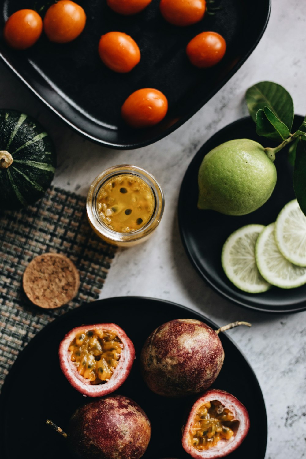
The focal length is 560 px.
Prompt: how wide the orange cherry tomato at 144,108 is?
Response: 2.8 centimetres

Prompt: Need depth of the glass jar at 125,204 from the camera.
Response: 40.7 centimetres

Prompt: Work out how far the whole passion fruit at 182,357 is from the camera's viewpoint.
Response: 36.6 centimetres

Prompt: how wide is the glass jar at 125,204, more than 10 centimetres?
Response: no

Prompt: Estimate the whole lime at 236,178's real width, not how big it looks in the image.
Response: 5.1 centimetres

Prompt: What's the end-to-end length of the lime slice at 243,259?
Response: 4.9 centimetres

Prompt: What would a ruler say the whole passion fruit at 182,357 is, lengthwise?
Response: 7.8 centimetres

Prompt: how wide would u say the whole passion fruit at 182,357 is
Response: 5.2 centimetres

